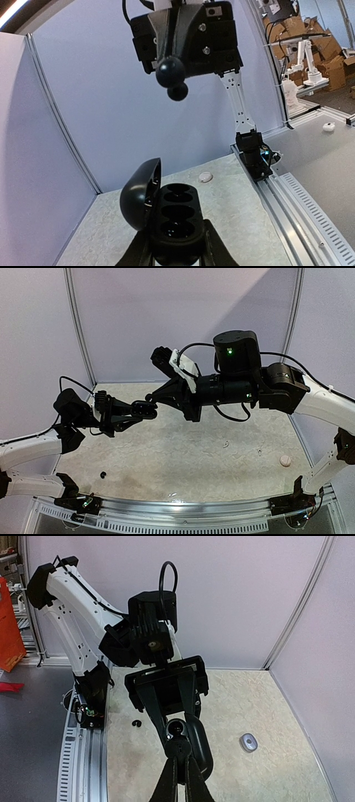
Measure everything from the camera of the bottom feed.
how much further does the gripper need to advance to be level with the black earbud at (175, 728)
Report lengths in inches. Roughly is fine. Say it as you would aloud.
two inches

